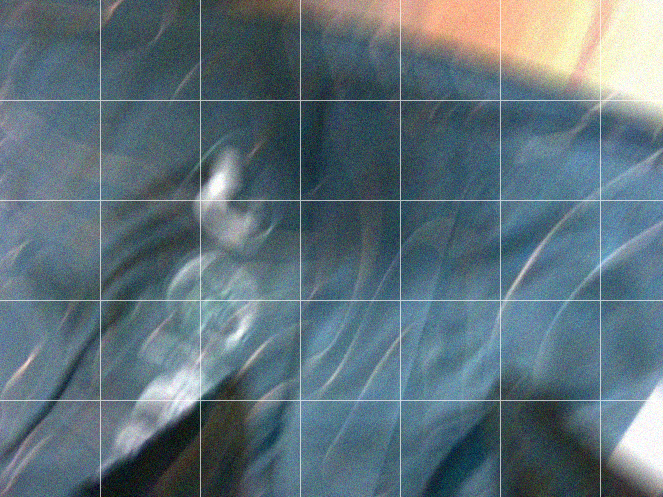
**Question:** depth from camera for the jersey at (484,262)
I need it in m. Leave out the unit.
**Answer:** 0.147

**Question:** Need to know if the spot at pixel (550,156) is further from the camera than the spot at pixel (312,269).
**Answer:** no

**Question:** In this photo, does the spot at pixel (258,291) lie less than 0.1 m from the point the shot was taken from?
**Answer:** no

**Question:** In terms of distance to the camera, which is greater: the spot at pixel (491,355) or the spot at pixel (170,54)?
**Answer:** spot at pixel (170,54)

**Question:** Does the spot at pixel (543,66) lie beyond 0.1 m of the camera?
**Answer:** yes

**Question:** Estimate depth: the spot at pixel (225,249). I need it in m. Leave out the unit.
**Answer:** 0.190

